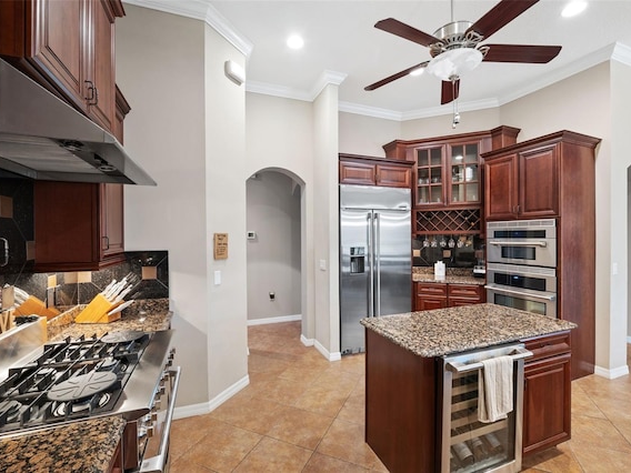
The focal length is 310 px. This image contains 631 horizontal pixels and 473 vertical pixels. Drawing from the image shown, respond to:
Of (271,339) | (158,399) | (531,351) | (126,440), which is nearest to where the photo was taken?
(126,440)

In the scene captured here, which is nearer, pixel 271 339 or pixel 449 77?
pixel 449 77

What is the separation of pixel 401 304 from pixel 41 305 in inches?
141

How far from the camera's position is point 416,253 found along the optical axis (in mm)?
4809

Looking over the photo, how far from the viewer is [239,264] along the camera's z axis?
3.00m

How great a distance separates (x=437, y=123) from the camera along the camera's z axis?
4.67 metres

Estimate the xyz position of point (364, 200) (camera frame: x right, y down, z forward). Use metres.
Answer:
(0.63, -0.46, 3.93)

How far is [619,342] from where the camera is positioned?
318cm

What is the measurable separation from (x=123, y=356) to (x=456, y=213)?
426 centimetres

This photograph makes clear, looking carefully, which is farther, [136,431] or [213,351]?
[213,351]

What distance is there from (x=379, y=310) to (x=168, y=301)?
2.52 meters

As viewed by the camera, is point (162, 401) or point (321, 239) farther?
point (321, 239)

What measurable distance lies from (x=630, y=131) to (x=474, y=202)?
5.41 ft

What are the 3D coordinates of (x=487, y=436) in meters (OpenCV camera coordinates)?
(1.03, 1.20, 1.84)

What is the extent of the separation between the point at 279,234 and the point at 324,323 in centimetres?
204

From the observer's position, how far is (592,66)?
330 centimetres

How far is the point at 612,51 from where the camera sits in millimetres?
3107

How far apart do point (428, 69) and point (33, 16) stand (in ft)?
6.57

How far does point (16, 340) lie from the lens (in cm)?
153

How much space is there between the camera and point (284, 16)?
9.03 ft

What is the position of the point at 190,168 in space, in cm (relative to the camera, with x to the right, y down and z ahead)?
(-104, -57, 262)

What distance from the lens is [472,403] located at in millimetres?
1726

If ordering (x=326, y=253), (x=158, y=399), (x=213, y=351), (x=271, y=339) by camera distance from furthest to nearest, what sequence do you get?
(x=271, y=339), (x=326, y=253), (x=213, y=351), (x=158, y=399)
